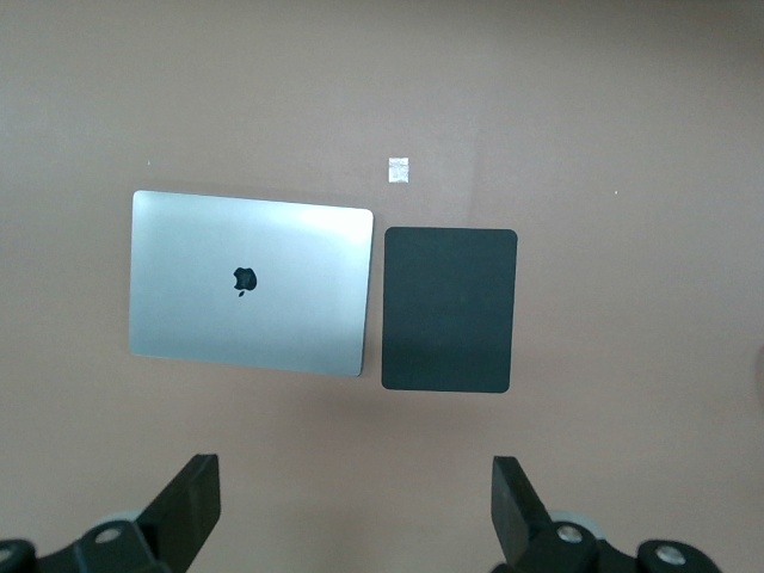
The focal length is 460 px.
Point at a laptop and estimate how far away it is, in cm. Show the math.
Position in the image: (242, 281)
Endpoints: (131, 273), (367, 293)
Size in the image = √((367 - 131)² + (293 - 273)²) = 237 px
Real size ≈ 30.6 cm
Distance = focal length · real size / size in the image = 460 · 30.6 / 237 = 59.4 cm
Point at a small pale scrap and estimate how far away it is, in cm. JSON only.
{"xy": [399, 164], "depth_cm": 56.7}
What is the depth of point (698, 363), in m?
0.58
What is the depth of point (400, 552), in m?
0.62
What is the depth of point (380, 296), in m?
0.58
